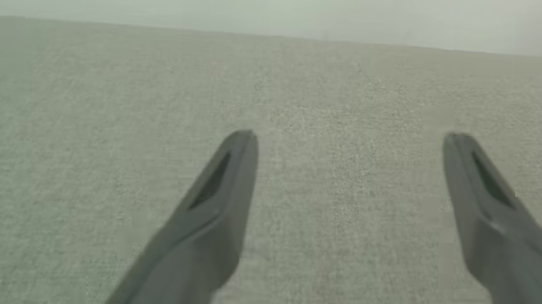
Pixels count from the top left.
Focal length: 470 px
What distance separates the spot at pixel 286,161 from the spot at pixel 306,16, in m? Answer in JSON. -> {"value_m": 0.369}
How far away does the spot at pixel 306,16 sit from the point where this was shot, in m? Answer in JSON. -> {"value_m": 0.573}
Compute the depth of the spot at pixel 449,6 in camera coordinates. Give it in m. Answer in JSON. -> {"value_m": 0.562}
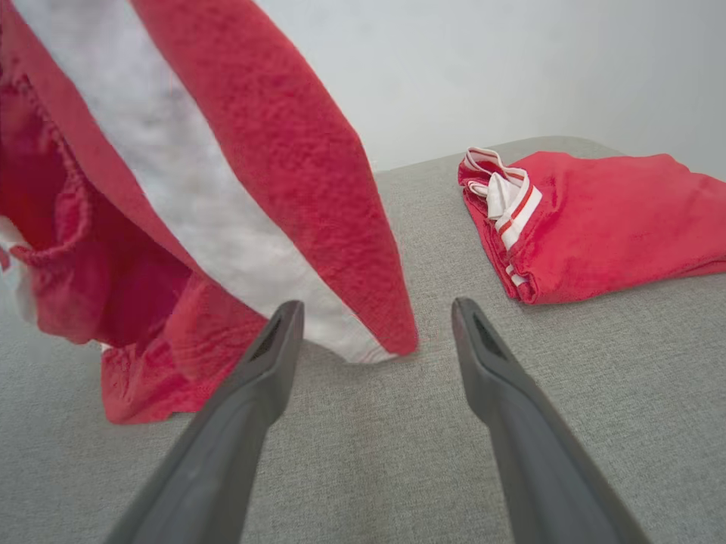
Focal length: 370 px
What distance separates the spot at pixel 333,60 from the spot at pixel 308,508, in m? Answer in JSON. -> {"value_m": 0.596}
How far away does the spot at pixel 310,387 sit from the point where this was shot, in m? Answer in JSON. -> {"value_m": 0.213}
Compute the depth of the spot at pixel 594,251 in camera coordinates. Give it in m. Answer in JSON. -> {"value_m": 0.217}
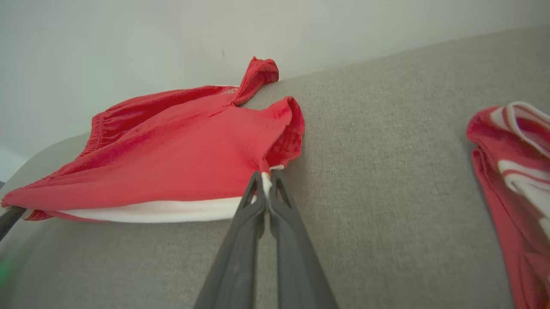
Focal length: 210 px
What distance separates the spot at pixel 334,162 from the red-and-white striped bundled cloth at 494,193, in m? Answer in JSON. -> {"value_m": 0.100}
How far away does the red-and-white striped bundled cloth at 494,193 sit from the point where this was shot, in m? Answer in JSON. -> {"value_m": 0.119}
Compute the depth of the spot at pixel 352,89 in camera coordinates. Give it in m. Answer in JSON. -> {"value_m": 0.227}
